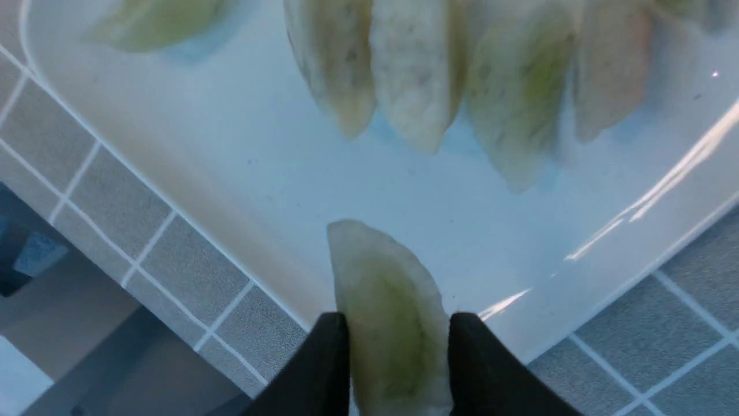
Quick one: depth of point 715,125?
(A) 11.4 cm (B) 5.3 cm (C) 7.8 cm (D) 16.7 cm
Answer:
D
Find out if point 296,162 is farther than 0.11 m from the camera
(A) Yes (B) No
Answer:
A
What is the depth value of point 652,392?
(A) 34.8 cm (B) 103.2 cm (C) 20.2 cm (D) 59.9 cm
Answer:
C
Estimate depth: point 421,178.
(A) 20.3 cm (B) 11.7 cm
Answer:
A
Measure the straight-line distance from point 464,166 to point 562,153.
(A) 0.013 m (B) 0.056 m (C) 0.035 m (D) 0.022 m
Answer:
C
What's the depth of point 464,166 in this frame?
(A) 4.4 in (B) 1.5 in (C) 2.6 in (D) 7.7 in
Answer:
D
